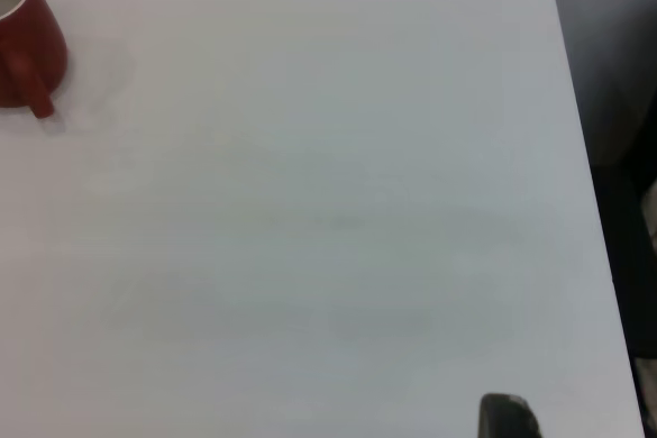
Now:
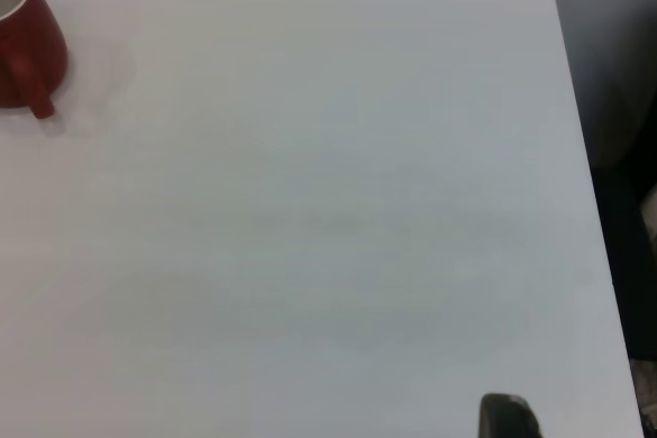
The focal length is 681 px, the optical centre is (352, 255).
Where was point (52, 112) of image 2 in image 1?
[51, 112]
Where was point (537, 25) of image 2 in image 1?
[536, 23]
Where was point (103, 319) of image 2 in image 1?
[103, 317]
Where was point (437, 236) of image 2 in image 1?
[436, 234]
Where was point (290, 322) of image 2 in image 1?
[289, 321]
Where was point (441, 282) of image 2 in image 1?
[441, 280]
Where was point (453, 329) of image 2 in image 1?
[452, 327]
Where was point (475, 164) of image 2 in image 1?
[474, 162]
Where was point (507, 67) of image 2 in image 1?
[506, 66]
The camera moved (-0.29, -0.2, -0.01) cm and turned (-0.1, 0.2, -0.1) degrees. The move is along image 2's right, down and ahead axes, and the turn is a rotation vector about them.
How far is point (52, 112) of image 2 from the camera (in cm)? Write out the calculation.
Same point in image 1: (51, 112)
Lens distortion: small
Without the rotation = (51, 112) rotated by (0.1, -0.2, 0.1) degrees = (48, 110)
Shift in x = 48 - 52 = -4 px, too small to triangulate
Estimated depth ≈ 55.9 cm
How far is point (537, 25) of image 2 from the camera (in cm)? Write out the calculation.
Same point in image 1: (536, 23)
Lens distortion: small
Without the rotation = (536, 23) rotated by (0.1, -0.2, 0.1) degrees = (534, 22)
Shift in x = 534 - 537 = -3 px, too small to triangulate
Estimated depth ≈ 67.2 cm
